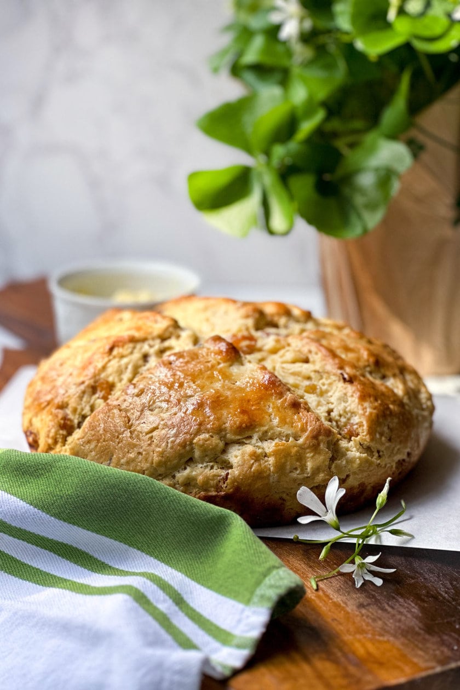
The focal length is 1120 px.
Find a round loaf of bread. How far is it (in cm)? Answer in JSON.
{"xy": [233, 404], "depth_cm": 50.3}
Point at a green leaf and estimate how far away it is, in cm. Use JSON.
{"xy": [239, 118], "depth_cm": 65.8}
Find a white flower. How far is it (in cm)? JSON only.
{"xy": [364, 570], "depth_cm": 47.3}
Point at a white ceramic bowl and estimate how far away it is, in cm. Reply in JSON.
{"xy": [113, 289], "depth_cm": 79.1}
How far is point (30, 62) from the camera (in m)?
0.962
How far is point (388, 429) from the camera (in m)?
0.521
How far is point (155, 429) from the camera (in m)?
0.501
